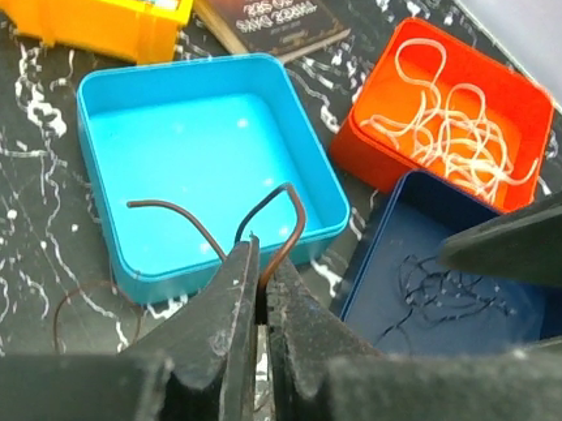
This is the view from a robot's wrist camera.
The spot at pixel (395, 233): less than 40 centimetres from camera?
no
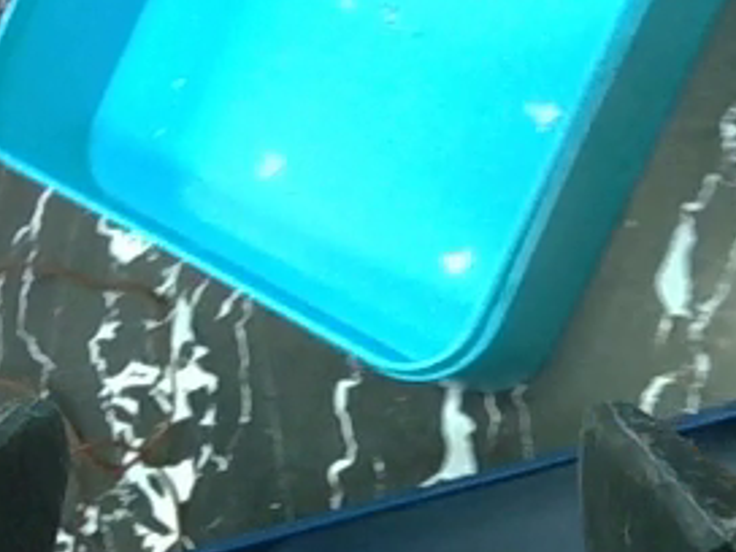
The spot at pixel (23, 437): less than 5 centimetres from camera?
no
